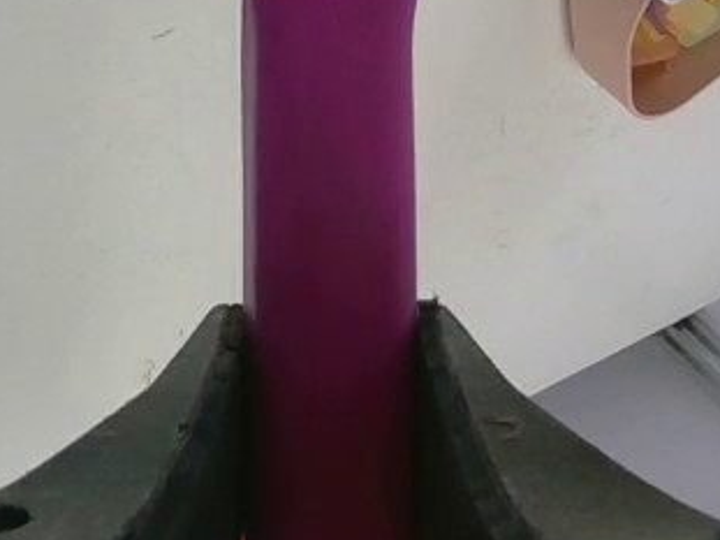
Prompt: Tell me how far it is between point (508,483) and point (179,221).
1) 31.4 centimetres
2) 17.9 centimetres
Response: 1) 31.4 centimetres

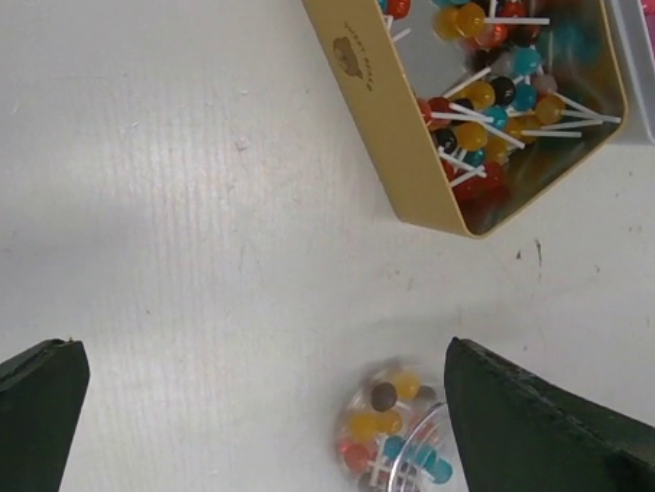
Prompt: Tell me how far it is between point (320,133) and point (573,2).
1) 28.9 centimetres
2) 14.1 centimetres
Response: 2) 14.1 centimetres

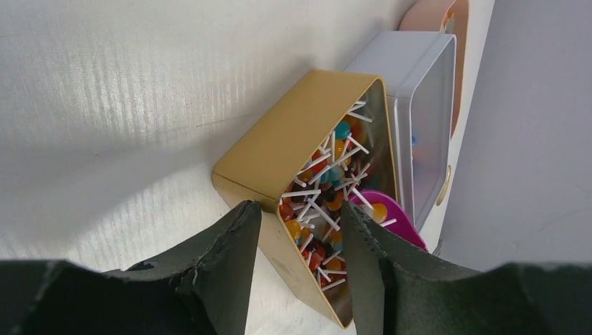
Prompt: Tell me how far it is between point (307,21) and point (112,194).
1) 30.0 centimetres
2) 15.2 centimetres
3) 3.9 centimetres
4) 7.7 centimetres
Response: 2) 15.2 centimetres

